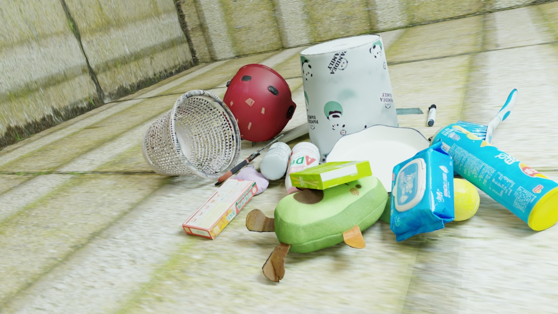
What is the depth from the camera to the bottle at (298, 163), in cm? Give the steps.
Opposite edges: (306, 141), (292, 193)
Real span parallel to the image plane ≈ 11.2 cm
Span in pixels = √((306 - 292)² + (193 - 141)²) = 54 px
Focal length ≈ 400 px
Depth = focal length · real span / span in pixels = 400 · 11.2 / 54 = 83.0 cm
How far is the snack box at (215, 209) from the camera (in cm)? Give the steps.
Opposite edges: (194, 235), (249, 180)
Real span parallel to the image plane ≈ 15.7 cm
Span in pixels = √((249 - 194)² + (235 - 180)²) = 78 px
Depth = focal length · real span / span in pixels = 400 · 15.7 / 78 = 80.5 cm
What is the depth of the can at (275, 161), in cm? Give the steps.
Opposite edges: (281, 142), (269, 179)
Real span parallel to the image plane ≈ 9.2 cm
Span in pixels = √((281 - 269)² + (179 - 142)²) = 39 px
Depth = focal length · real span / span in pixels = 400 · 9.2 / 39 = 94.4 cm
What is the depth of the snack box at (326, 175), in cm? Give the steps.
Opposite edges: (292, 185), (369, 162)
Real span parallel to the image plane ≈ 13.5 cm
Span in pixels = √((369 - 292)² + (185 - 162)²) = 80 px
Depth = focal length · real span / span in pixels = 400 · 13.5 / 80 = 67.5 cm
